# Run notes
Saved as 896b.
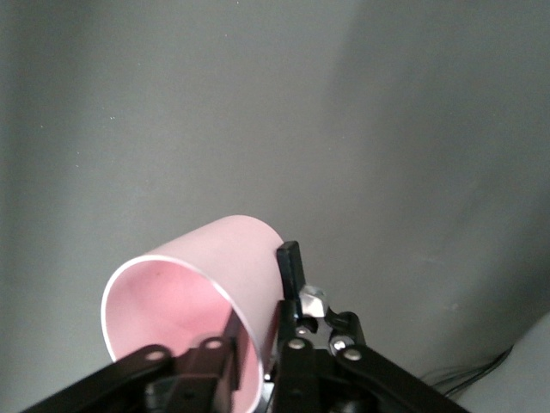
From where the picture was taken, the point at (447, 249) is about 24.9 in away.
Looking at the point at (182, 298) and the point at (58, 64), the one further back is the point at (58, 64).
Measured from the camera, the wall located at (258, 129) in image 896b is 20.2 in away.
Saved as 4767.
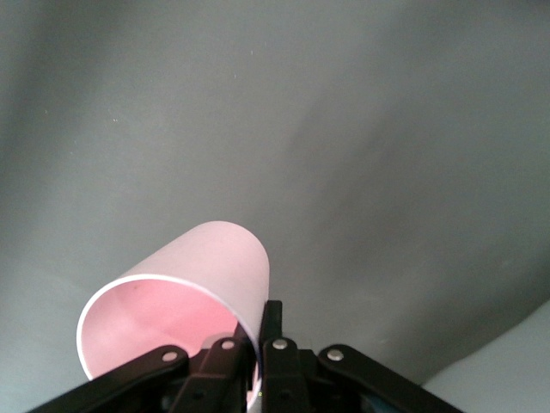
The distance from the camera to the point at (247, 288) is 5.5 in.
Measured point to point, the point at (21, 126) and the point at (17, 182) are 4.4 in apart.
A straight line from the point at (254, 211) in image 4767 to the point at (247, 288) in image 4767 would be 18.9 in long.
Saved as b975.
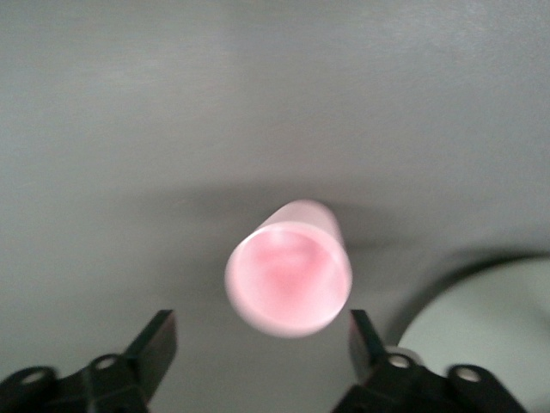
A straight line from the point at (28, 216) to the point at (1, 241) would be 2.1 in long.
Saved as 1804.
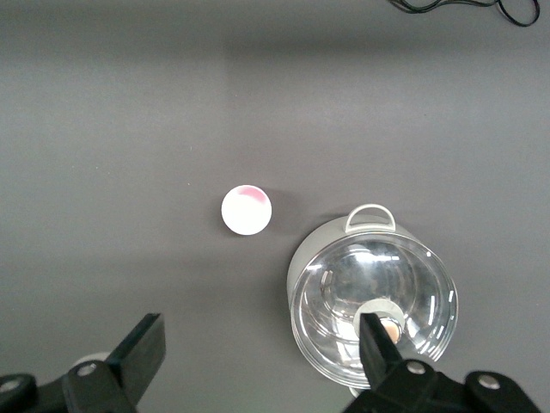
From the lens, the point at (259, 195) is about 22.3 in away.
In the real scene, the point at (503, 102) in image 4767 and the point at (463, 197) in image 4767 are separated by 6.7 in, point to point.
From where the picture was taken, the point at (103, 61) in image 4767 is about 19.3 in away.
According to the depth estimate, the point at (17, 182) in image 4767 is 23.0 in from the camera.
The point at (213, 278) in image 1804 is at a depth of 24.1 in.
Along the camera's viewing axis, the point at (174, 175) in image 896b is 21.3 in out.
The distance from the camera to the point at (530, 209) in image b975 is 9.7 in.
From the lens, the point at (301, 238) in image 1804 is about 23.5 in away.
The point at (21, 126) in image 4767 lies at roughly 21.1 in from the camera.
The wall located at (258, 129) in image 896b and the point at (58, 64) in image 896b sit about 11.5 in from each other.
